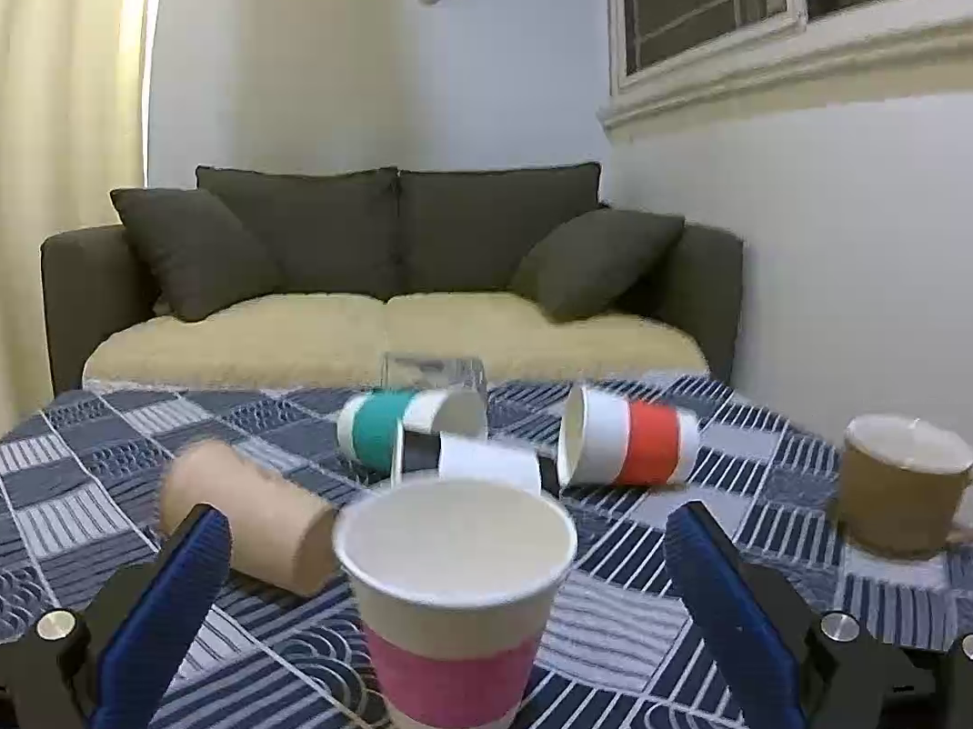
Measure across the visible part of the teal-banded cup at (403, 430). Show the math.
Actual span ≈ 10.9 cm
Endpoints: (337, 433), (486, 427)
Span in pixels = √((486 − 337)² + (433 − 427)²) = 149 px
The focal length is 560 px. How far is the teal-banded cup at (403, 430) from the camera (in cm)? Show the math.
Distance = focal length × actual span / span in pixels = 560 × 10.9 / 149 = 41.0 cm
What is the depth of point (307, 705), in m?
0.192
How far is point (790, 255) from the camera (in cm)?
85.0
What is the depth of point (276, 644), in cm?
22.7
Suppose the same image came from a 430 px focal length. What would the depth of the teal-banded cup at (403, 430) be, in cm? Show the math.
Distance = focal length × actual span / span in pixels = 430 × 10.9 / 149 = 31.5 cm
